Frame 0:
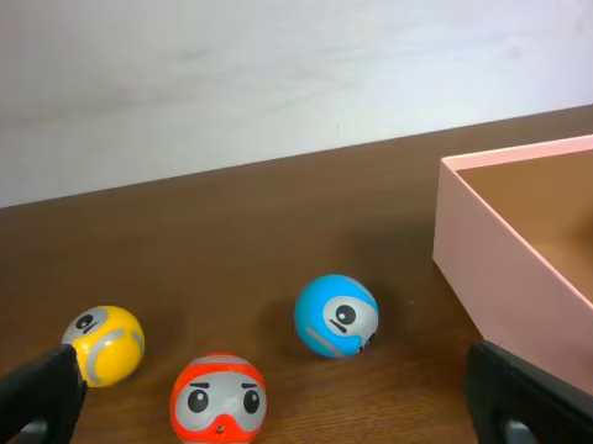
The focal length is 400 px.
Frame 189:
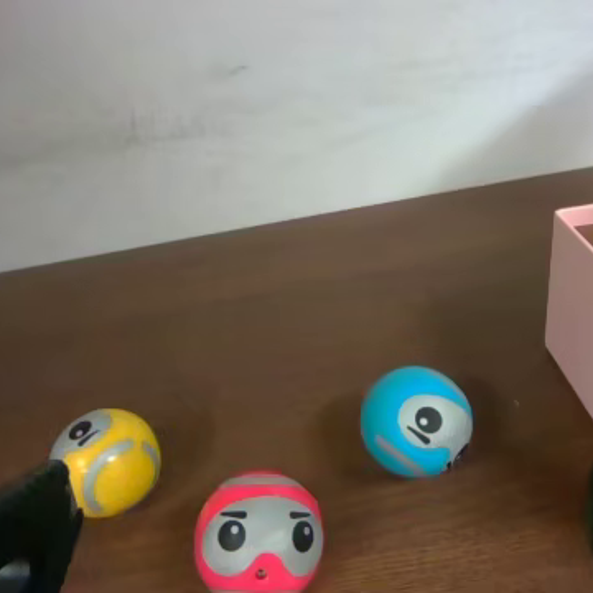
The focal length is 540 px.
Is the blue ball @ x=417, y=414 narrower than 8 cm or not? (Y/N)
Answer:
Y
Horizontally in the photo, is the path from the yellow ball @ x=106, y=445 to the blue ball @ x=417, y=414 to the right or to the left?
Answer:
right
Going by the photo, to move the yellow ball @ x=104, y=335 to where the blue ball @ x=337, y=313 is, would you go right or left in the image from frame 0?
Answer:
right
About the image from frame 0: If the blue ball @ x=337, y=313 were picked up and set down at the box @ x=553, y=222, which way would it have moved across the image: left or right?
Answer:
right
